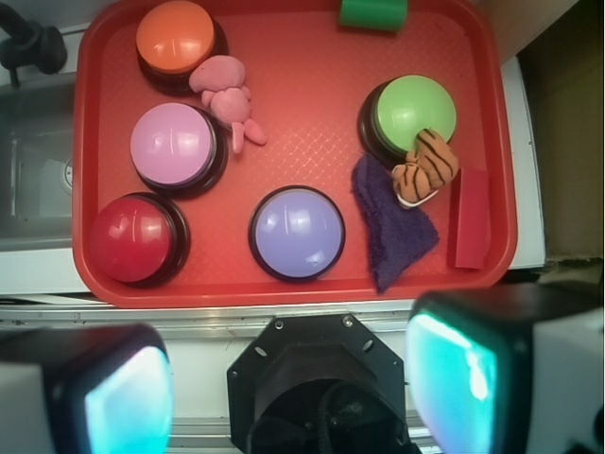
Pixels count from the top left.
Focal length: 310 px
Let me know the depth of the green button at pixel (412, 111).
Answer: about 259 mm
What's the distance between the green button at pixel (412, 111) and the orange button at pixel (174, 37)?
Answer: about 215 mm
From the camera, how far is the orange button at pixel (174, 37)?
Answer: about 261 mm
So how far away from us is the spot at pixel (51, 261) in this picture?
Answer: about 282 mm
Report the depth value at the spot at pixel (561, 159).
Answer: about 290 mm
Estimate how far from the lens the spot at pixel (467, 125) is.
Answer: about 299 mm
